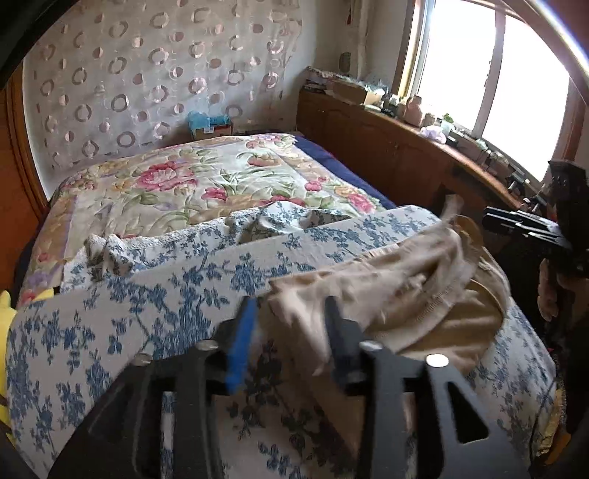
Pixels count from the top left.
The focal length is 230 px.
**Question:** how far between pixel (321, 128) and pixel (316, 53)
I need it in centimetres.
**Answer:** approx 80 cm

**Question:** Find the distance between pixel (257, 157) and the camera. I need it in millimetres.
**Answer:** Close to 984 mm.

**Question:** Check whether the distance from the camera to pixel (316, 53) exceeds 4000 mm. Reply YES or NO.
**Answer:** NO

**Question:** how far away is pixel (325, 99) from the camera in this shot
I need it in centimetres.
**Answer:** Maybe 155 cm.

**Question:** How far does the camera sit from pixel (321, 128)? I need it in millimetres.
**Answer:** It's roughly 1710 mm from the lens.

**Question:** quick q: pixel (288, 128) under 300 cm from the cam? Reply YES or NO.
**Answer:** YES

